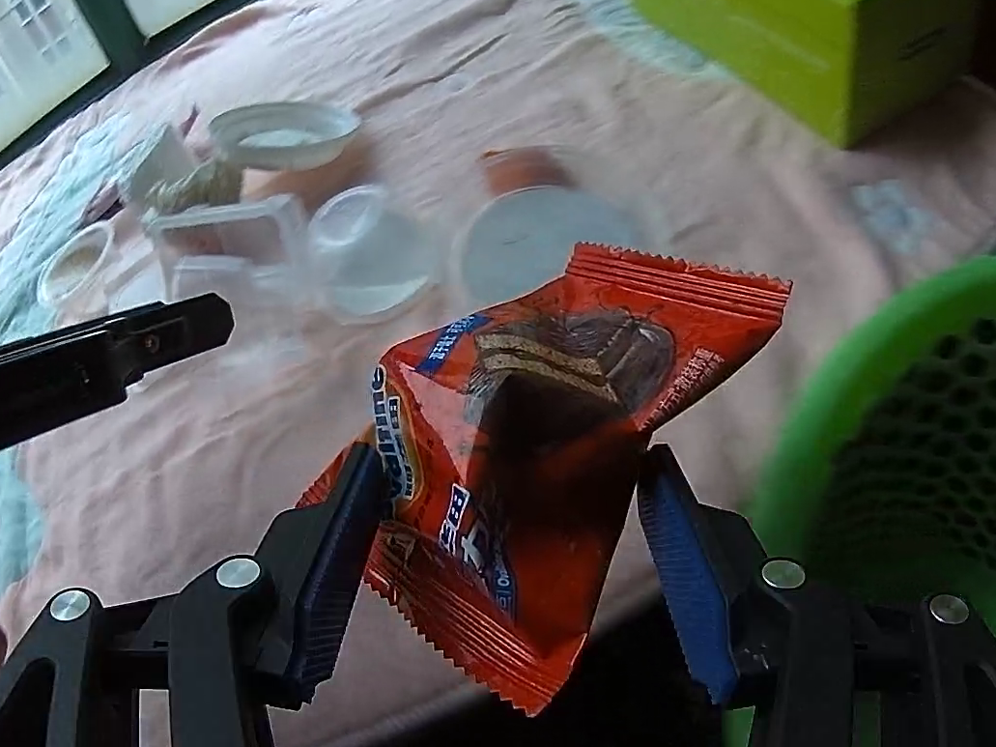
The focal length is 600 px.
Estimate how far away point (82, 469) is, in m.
0.24
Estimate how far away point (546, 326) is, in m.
0.13
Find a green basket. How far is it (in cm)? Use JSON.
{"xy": [904, 465], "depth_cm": 23.4}
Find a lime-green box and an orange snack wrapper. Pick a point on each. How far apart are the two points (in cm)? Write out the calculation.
Lime-green box: pixel (840, 2), depth: about 20.4 cm
Orange snack wrapper: pixel (513, 421), depth: about 10.8 cm
Difference across the image: about 20.9 cm
Depth difference = 20.4 - 10.8 = 9.6 cm
Distance = sqrt(difference across the image^2 + depth difference^2) = sqrt(20.9^2 + 9.6^2) = 23.0 cm
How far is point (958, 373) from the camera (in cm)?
20.0
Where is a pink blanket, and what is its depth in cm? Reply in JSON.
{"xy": [459, 37], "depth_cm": 41.5}
